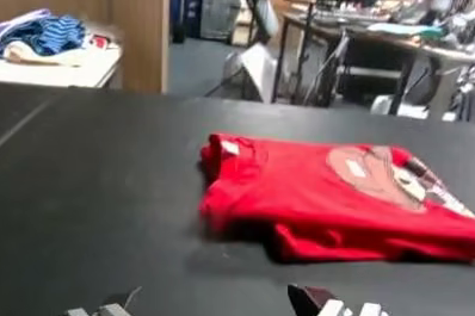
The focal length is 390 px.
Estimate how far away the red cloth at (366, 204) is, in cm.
38.1
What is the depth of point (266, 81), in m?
3.30
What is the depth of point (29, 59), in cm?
82.6
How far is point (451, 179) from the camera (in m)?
0.53
